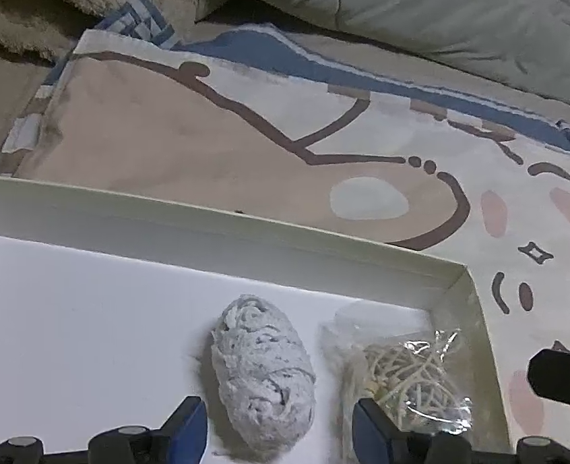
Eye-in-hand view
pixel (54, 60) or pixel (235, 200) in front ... Pixel (235, 200)
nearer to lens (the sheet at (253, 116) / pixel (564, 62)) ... The sheet at (253, 116)
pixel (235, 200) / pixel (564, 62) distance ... 56.8 cm
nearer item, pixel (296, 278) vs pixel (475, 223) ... Pixel (296, 278)
